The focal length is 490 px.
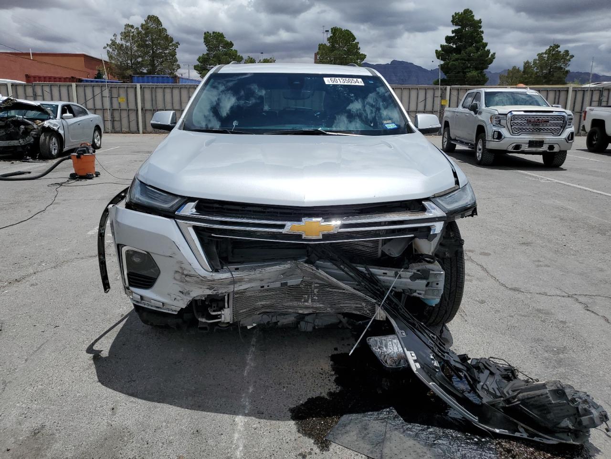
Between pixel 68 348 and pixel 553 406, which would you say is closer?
pixel 553 406

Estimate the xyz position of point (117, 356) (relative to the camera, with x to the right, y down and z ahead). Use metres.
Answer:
(-1.19, 0.80, 3.09)

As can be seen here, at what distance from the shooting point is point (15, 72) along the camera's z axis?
41000 millimetres

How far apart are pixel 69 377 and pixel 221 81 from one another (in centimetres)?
260

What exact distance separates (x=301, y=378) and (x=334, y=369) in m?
0.22

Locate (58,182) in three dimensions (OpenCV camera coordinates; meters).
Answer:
(-4.78, -0.90, 9.48)

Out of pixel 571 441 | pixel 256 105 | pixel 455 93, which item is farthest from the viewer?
pixel 455 93

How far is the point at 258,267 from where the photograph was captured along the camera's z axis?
256 centimetres

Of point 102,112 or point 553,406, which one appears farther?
point 102,112

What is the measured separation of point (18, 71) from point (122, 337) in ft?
154

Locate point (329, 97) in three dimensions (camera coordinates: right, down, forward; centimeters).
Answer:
(20, -108, 401)

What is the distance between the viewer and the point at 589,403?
2.20m

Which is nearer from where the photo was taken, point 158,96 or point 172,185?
point 172,185

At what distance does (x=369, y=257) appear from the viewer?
2.84 m

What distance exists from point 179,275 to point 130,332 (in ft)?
3.77

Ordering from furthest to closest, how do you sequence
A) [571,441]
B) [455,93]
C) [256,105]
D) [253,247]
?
[455,93] > [256,105] > [253,247] > [571,441]

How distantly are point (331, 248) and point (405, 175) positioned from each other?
0.58m

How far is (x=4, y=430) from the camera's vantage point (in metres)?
2.38

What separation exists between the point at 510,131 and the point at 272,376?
10081mm

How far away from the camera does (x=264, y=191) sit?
247cm

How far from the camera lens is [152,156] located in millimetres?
3111

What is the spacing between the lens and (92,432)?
237 centimetres

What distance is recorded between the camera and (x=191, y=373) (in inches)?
114
